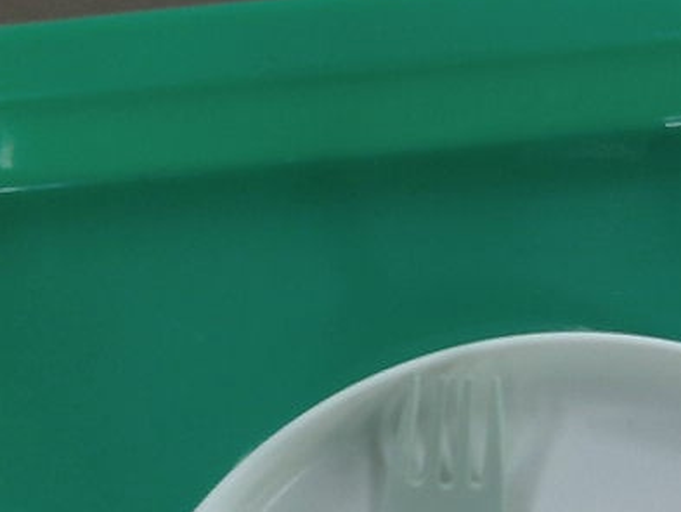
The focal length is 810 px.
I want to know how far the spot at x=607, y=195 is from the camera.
The camera is 6.7 inches from the spot at x=607, y=195.

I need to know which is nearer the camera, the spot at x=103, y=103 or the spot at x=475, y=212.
Looks like the spot at x=103, y=103.

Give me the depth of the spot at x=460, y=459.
The camera is 6.3 inches from the spot at x=460, y=459.

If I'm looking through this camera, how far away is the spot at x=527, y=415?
Somewhere near 6.3 inches.

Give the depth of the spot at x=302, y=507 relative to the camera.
It's roughly 6.3 inches from the lens.

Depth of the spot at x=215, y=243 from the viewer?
Roughly 6.9 inches from the viewpoint.

